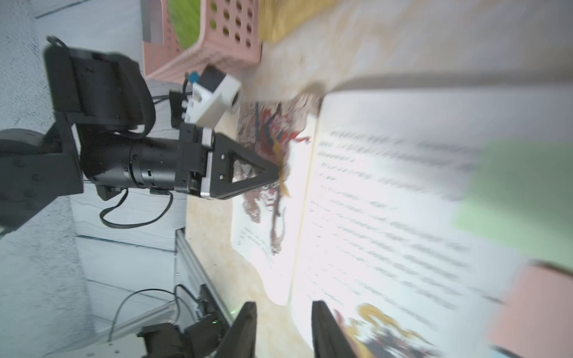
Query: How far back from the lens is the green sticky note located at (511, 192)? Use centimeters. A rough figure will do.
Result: 11
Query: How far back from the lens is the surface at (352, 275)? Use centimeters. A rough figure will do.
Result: 19
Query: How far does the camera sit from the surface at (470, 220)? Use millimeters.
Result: 125
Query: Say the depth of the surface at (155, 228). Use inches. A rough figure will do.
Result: 22
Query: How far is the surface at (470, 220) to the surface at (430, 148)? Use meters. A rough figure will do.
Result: 0.05
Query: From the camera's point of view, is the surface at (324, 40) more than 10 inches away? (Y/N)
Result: N
